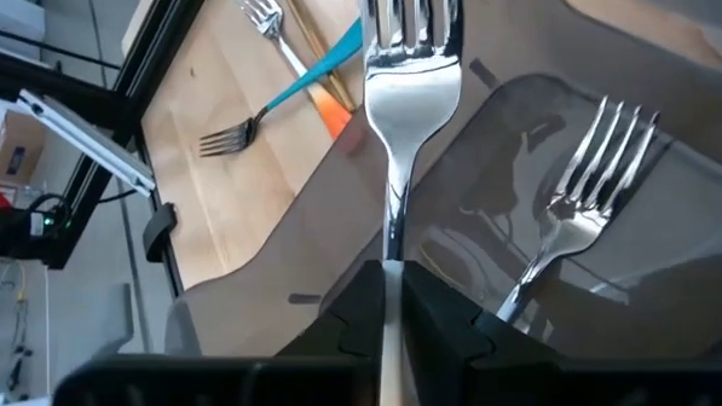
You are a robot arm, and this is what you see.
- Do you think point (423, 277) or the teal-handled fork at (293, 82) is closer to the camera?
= point (423, 277)
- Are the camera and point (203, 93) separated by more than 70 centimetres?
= No.
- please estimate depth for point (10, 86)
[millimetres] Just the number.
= 384
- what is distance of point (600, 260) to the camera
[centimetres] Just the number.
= 14.1
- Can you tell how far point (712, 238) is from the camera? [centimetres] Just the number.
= 12.3
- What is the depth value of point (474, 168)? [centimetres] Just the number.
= 18.0
